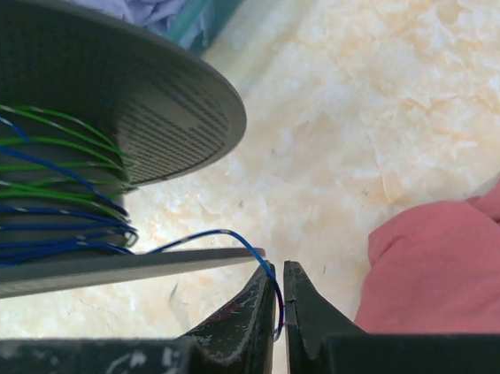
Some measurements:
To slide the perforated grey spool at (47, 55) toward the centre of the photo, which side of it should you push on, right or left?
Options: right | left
left
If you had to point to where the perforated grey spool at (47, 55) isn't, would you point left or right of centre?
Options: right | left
right
